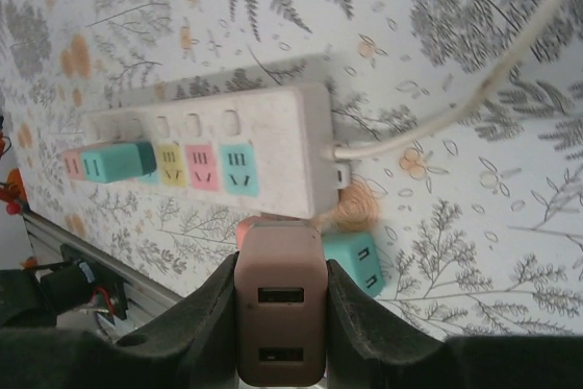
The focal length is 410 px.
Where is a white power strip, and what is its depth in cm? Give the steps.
Position in the image: (244, 150)
Edge pixels: (204, 97), (217, 202)
Apparent span = √((217 − 204)² + (202 − 97)²) = 106 px
Real span ≈ 7.4 cm
Depth = focal length × real span / apparent span = 410 × 7.4 / 106 = 28.6 cm
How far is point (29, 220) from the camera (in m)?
0.800
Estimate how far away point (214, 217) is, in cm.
36.4
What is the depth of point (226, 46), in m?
0.291
